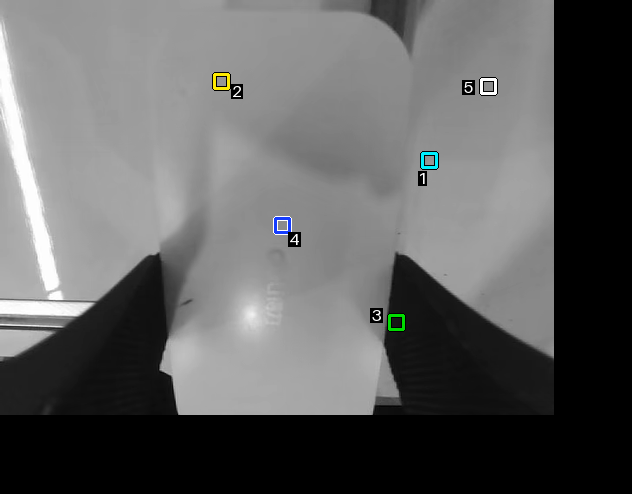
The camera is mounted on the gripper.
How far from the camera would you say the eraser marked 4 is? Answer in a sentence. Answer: In this image, the depth of the eraser marked 4 is roughly 10.7 cm.
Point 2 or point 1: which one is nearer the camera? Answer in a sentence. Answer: Between point 2 and point 1, the one that comes first in depth is point 2.
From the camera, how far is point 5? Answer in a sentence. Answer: Measured from the camera, point 5 is 19.2 cm away.
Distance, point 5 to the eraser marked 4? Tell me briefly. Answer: Straight-line distance, point 5 to the eraser marked 4: 13.8 cm.
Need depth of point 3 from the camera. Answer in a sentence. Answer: Measured from the camera, point 3 is 10.5 cm away.
